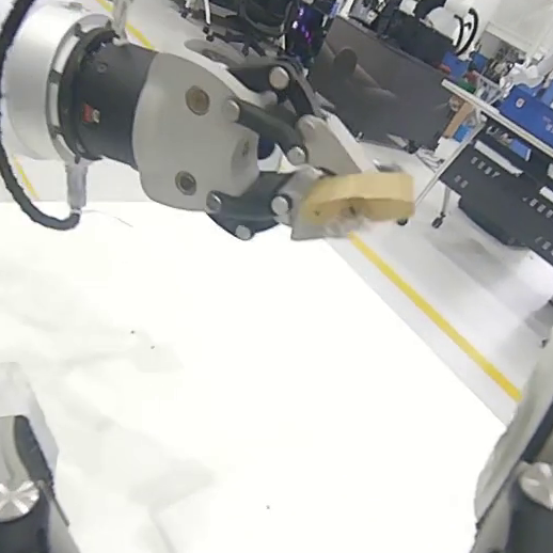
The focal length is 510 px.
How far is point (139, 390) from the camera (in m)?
0.424
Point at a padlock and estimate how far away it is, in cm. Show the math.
Pixel: (362, 196)
Opposite edges: (305, 199), (412, 193)
Apparent span = sqrt((412 - 305)^2 + (199 - 193)^2) = 107 px
Actual span ≈ 4.7 cm
Distance = focal length * actual span / apparent span = 510 * 4.7 / 107 = 22.4 cm
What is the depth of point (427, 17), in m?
4.300
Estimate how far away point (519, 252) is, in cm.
367.4
